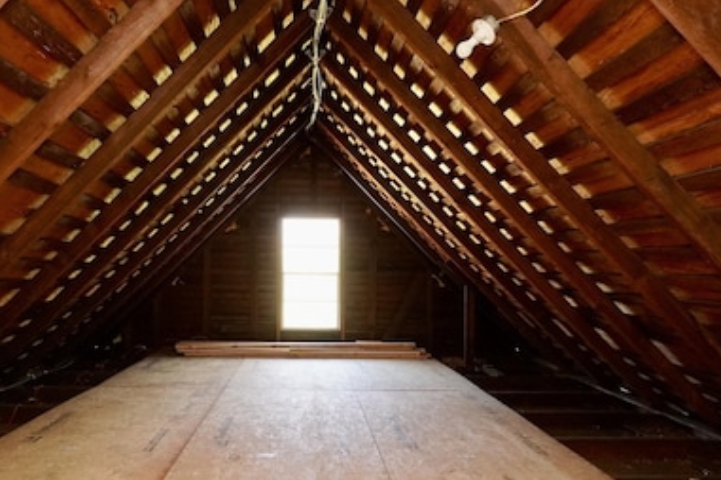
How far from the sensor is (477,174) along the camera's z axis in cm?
353

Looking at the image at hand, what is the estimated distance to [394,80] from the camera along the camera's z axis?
3.40 meters

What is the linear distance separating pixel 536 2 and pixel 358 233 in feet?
23.2

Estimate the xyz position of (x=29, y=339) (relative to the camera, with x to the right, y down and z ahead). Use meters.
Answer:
(-3.25, 0.98, 4.30)

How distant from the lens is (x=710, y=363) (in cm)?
332

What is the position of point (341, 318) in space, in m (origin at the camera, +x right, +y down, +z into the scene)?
(-0.39, 1.49, 8.73)

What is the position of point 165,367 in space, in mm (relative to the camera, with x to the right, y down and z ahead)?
(-2408, 1576, 5511)

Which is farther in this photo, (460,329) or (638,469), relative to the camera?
(460,329)

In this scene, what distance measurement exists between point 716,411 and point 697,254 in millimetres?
2520

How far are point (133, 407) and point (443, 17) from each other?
367cm

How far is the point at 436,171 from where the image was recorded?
4.19 m

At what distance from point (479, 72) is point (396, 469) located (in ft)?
7.65

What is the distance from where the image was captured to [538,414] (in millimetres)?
5274

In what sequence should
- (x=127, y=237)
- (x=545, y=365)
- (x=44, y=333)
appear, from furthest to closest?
(x=545, y=365) > (x=44, y=333) > (x=127, y=237)

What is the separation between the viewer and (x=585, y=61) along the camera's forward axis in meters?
2.24

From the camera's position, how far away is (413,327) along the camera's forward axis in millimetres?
8936

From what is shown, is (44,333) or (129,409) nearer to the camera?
(129,409)

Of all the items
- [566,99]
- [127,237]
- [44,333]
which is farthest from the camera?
[44,333]

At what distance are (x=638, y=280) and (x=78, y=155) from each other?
3360mm

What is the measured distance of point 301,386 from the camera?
15.7 ft

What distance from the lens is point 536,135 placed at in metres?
2.92

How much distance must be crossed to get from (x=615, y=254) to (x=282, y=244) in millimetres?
6532

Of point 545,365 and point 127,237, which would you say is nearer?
point 127,237
